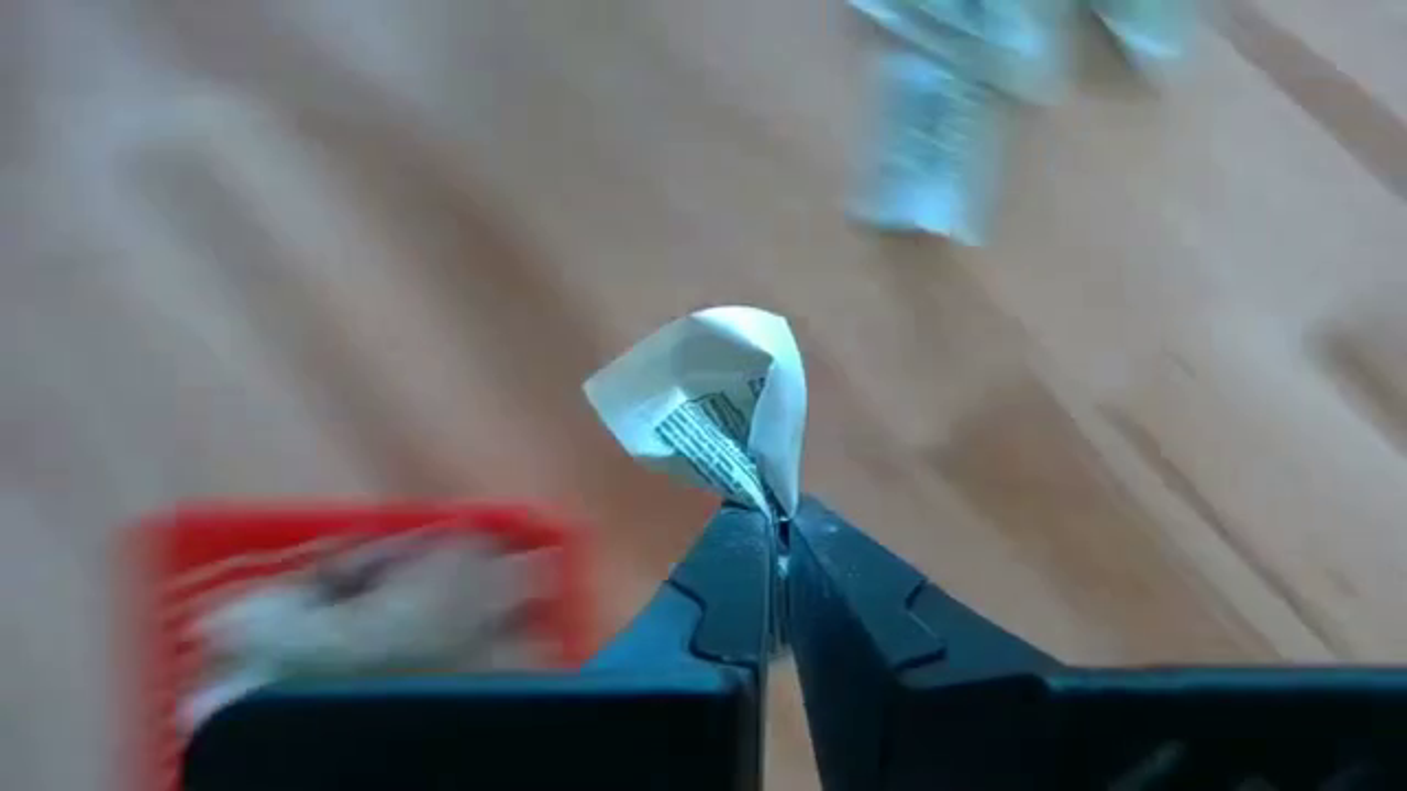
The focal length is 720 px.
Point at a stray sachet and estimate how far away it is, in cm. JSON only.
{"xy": [935, 143], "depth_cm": 18.7}
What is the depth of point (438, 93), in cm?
21.1
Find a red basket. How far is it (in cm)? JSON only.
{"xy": [212, 548], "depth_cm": 17.1}
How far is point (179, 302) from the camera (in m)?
0.23
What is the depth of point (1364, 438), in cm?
17.5
